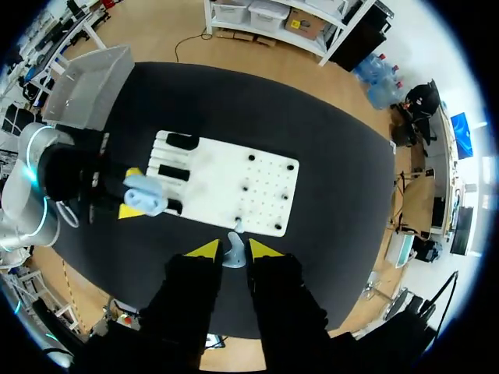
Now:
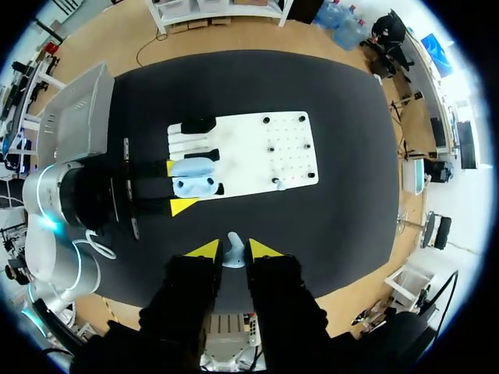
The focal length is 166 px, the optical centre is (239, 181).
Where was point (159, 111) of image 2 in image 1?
[158, 112]
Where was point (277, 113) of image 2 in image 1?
[266, 154]
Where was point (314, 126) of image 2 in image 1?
[301, 179]
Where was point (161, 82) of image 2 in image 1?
[171, 85]
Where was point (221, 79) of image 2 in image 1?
[226, 101]
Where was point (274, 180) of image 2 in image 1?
[236, 219]
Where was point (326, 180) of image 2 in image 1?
[293, 236]
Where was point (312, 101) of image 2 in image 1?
[311, 153]
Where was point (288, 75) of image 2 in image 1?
[294, 118]
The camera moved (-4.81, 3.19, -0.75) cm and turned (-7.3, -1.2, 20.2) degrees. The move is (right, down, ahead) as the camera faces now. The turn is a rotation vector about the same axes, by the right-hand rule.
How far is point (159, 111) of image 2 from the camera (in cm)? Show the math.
Same point in image 1: (158, 112)
Lens distortion: too large to triangulate
Depth by eye ≈ 30.4 cm
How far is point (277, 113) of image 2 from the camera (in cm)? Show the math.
Same point in image 1: (266, 154)
Lens distortion: too large to triangulate
Depth by eye ≈ 31.3 cm
